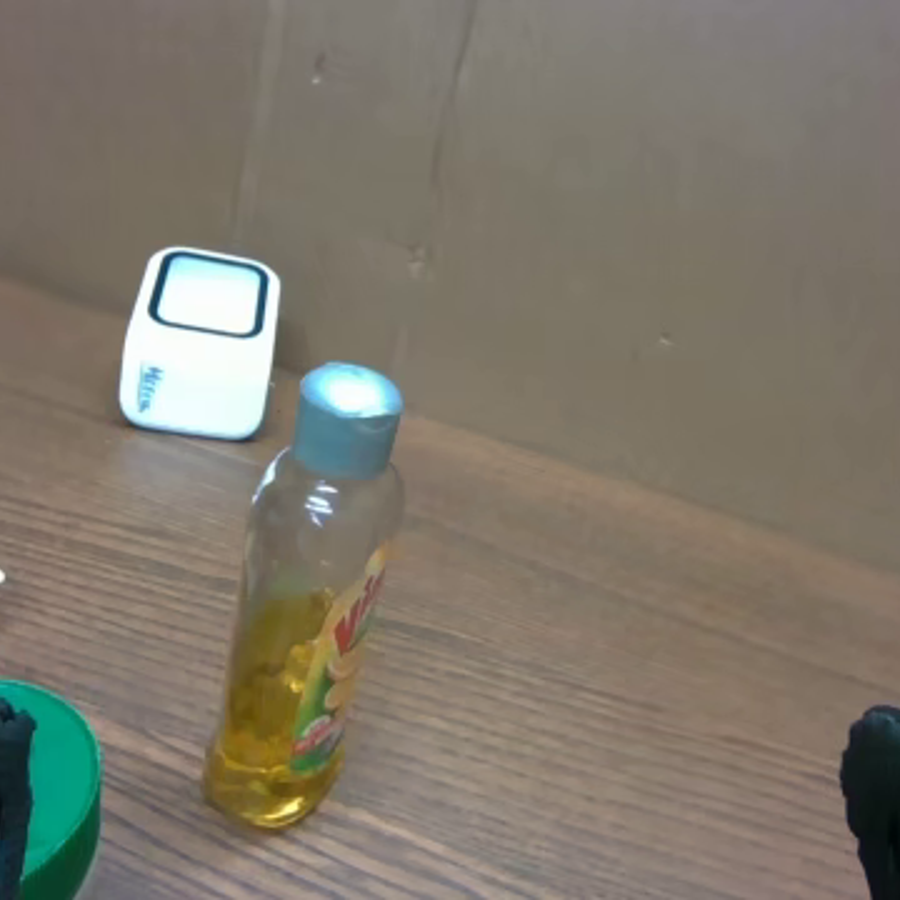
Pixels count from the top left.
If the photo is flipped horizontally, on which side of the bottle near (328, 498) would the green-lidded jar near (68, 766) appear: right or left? right
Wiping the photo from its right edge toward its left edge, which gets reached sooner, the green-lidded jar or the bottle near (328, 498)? the bottle
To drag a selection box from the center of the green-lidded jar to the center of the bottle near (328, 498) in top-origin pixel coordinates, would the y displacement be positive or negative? negative
